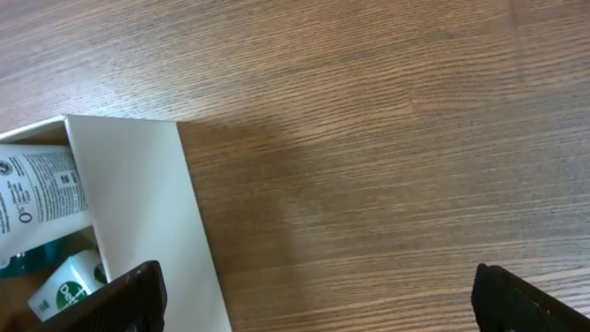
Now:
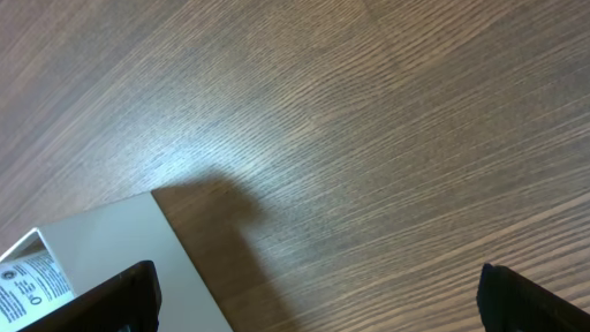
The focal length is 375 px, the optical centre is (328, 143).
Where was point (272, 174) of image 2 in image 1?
[343, 147]
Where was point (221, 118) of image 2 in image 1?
[303, 67]
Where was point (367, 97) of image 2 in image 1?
[480, 99]
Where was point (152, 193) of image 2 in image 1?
[178, 125]
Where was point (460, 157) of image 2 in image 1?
[555, 188]
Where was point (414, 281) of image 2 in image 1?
[464, 302]
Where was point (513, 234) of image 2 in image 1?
[581, 277]
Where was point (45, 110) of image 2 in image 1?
out of view
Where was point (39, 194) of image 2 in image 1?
[6, 80]
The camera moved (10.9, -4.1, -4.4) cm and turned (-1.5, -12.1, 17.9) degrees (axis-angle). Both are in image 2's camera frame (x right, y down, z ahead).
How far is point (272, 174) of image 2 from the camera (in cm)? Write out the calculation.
Same point in image 1: (343, 147)
Lens distortion: small
Corrected for the turn = (343, 147) rotated by (1.5, 12.1, -17.9) degrees = (422, 120)
Parallax in x = 422 − 272 = 150 px
Pixels from centre = 422 − 328 = 94 px
Depth = (focal length × move right − pixels from centre × move ahead) ÷ parallax = (375 × 10.9 − 94 × (-4.4)) ÷ 150 = (4087.5 − (-413.6)) ÷ 150 = 4501.1 ÷ 150 = 30.0 cm
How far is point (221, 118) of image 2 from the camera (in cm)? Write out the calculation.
Same point in image 1: (303, 67)
Lens distortion: small
Corrected for the turn = (303, 67) rotated by (1.5, 12.1, -17.9) degrees = (357, 56)
Parallax in x = 357 − 221 = 136 px
Pixels from centre = 357 − 328 = 29 px
Depth = (focal length × move right − pixels from centre × move ahead) ÷ parallax = (375 × 10.9 − 29 × (-4.4)) ÷ 136 = (4087.5 − (-127.6)) ÷ 136 = 4215.1 ÷ 136 = 31.0 cm
